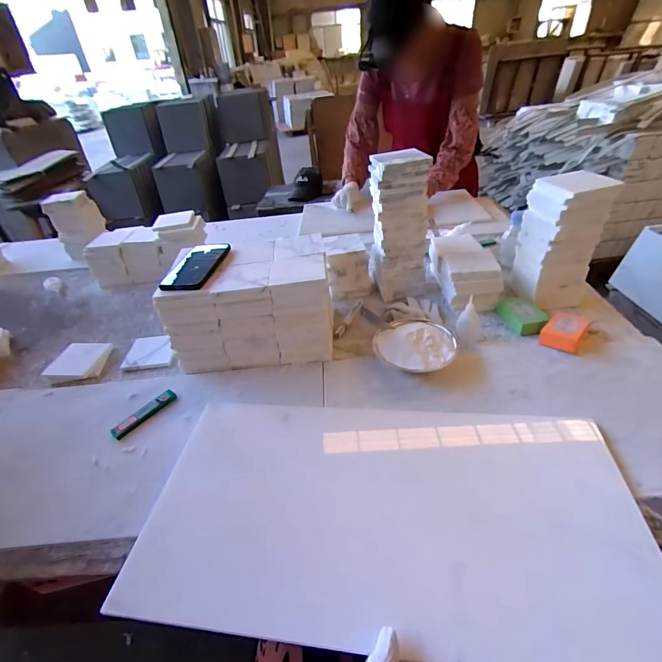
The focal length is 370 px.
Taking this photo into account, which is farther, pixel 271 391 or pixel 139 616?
pixel 271 391

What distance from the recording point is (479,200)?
1326 mm

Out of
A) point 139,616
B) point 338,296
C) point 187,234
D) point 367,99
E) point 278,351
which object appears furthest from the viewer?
point 367,99

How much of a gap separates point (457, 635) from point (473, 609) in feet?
0.10

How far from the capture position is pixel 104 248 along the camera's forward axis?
3.370 ft

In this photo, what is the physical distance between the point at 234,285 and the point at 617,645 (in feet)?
2.16

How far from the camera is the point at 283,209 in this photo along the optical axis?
1644 millimetres

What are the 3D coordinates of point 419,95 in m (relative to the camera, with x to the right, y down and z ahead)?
(0.296, -0.789, 1.246)

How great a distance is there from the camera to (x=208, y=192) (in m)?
2.58

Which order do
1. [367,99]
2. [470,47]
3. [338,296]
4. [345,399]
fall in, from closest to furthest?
[345,399] → [338,296] → [470,47] → [367,99]

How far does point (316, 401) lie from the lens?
0.65m

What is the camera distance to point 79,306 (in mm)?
1039

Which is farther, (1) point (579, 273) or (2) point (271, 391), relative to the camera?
(1) point (579, 273)

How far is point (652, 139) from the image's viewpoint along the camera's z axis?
5.910ft

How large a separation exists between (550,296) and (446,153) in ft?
2.32

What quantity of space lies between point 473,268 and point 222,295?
1.657 ft

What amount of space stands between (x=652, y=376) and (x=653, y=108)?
6.940 ft

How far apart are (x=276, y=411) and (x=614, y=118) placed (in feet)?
7.76

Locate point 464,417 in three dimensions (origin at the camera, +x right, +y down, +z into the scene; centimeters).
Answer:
(21.2, 13.7, 59.2)

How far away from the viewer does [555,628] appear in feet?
1.23

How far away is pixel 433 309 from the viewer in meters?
0.83

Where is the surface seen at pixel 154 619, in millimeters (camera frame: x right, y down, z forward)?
(-207, 340, 438)

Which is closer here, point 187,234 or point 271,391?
point 271,391
